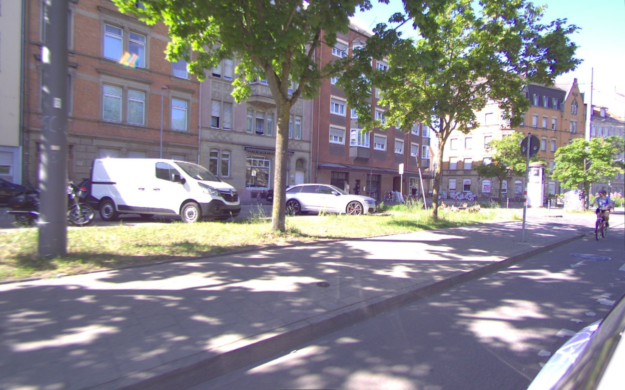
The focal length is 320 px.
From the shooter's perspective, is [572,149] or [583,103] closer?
[572,149]

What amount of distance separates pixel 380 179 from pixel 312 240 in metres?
29.6

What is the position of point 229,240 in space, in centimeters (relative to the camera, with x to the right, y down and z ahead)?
(-166, 99, 679)

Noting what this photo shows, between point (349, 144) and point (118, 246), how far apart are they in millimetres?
27810

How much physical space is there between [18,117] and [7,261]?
55.7 ft

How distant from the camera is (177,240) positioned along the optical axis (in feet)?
21.8

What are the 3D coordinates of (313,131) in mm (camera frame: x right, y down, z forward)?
(505, -5159, 29131)

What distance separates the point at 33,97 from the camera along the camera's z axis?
17207mm

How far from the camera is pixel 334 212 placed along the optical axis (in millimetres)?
13432

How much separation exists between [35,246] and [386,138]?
111 ft

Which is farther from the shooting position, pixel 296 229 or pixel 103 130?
pixel 103 130

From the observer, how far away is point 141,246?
5.81 m

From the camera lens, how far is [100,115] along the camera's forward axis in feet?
63.0

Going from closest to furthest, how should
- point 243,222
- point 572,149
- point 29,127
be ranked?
point 243,222 → point 29,127 → point 572,149

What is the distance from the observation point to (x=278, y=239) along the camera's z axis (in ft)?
23.1

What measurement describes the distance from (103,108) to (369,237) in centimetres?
1888

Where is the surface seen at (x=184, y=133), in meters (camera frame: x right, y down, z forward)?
(-8.61, -3.89, 22.42)

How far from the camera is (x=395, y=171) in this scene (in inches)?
1347

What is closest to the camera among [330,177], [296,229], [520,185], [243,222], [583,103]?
[296,229]

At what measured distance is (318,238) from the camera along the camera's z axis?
748 centimetres

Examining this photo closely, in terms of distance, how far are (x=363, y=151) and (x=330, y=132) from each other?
13.8 feet

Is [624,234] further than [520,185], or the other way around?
[520,185]

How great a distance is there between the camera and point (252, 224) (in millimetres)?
8142
